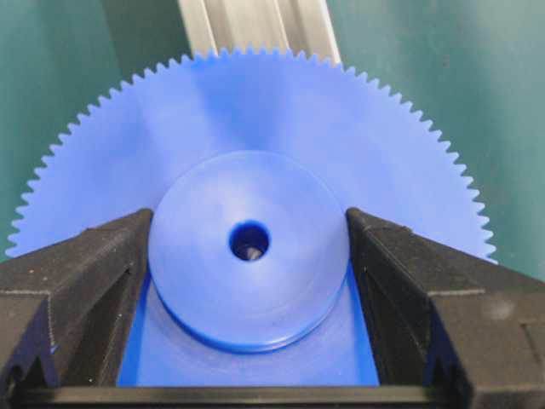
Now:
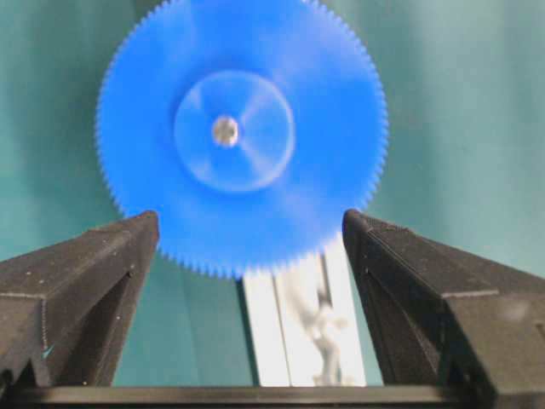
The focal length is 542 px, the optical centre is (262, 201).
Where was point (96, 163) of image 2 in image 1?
hidden
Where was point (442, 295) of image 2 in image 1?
on the gripper
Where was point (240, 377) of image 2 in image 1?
out of view
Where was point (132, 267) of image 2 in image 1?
on the gripper
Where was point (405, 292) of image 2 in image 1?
on the gripper
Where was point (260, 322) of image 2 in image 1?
out of view
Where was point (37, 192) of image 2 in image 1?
hidden
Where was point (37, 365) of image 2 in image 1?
on the gripper
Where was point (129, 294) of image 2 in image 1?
on the gripper
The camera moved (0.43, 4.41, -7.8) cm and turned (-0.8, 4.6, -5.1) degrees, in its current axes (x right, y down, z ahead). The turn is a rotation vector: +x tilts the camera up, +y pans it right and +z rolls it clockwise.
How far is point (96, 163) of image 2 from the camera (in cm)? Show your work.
Match in image 1: hidden, so can't triangulate
Depth ~ 35.2 cm
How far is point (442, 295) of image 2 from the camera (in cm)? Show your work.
Match in image 1: it moves with the camera, so can't triangulate
Depth ~ 9.4 cm
